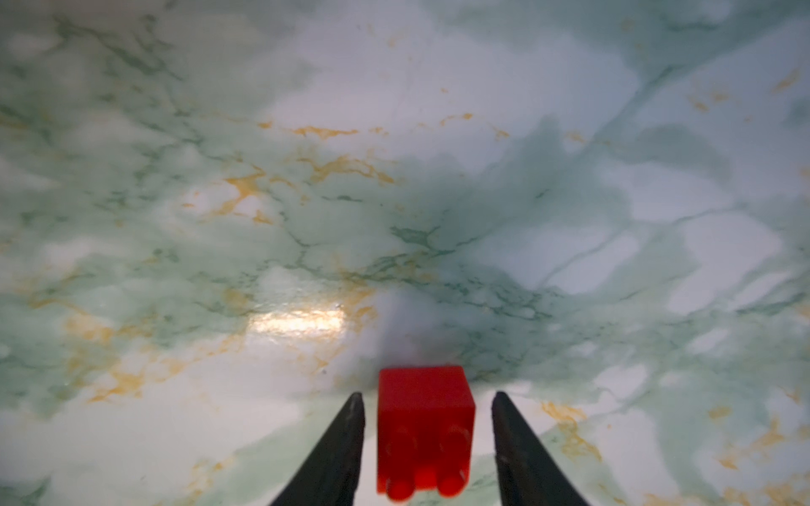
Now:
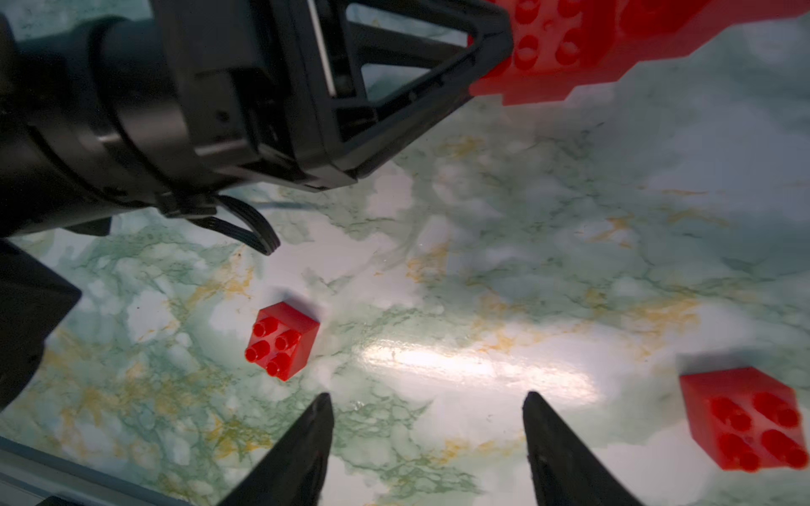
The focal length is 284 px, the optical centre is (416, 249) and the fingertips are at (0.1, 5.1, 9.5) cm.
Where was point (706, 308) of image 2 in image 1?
[382, 296]
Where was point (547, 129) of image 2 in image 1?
[75, 12]
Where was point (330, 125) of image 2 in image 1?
out of view
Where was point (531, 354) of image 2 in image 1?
[174, 391]
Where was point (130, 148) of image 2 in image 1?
out of view
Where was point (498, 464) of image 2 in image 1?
out of view
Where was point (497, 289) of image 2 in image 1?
[87, 307]
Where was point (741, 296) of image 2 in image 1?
[420, 276]
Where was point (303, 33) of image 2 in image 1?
out of view
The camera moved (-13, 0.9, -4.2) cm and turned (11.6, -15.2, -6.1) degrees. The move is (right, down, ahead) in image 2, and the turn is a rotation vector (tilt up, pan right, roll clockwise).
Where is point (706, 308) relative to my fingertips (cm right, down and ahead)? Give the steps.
Match in image 1: (382, 296)
Lens distortion: small
Without the rotation = (382, 296) rotated by (-11.6, 15.2, 6.1) degrees = (450, 358)
Shift in x = 450 − 706 = -256 px
Pixels from centre = 450 − 416 = 34 px
Depth = (focal length × move right − pixels from centre × move ahead) ÷ shift = (284 × (-13) − 34 × (-4.2)) ÷ (-256) = (-3692 − (-142.8)) ÷ (-256) = -3549.2 ÷ (-256) = 13.9 cm
Right of the camera ≈ 14.2 cm
Down from the camera ≈ 2.7 cm
Offset = (right, down, depth) − fingertips = (14.2, 2.7, 13.9) − (0.1, 5.1, 9.5) = (14.1, -2.4, 4.4) cm
Between the fingers? no
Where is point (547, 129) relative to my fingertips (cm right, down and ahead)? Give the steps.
Match in image 1: (75, 12)
Lens distortion: small
Without the rotation = (75, 12) rotated by (-11.6, 15.2, 6.1) degrees = (258, 111)
Shift in x = 258 − 547 = -289 px
Pixels from centre = 258 − 416 = -158 px
Depth = (focal length × move right − pixels from centre × move ahead) ÷ shift = (284 × (-13) − (-158) × (-4.2)) ÷ (-289) = (-3692 − 663.6) ÷ (-289) = -4355.6 ÷ (-289) = 15.1 cm
Right of the camera ≈ 6.9 cm
Down from the camera ≈ -5.9 cm
Offset = (right, down, depth) − fingertips = (6.9, -5.9, 15.1) − (0.1, 5.1, 9.5) = (6.8, -11.0, 5.6) cm
Between the fingers? no
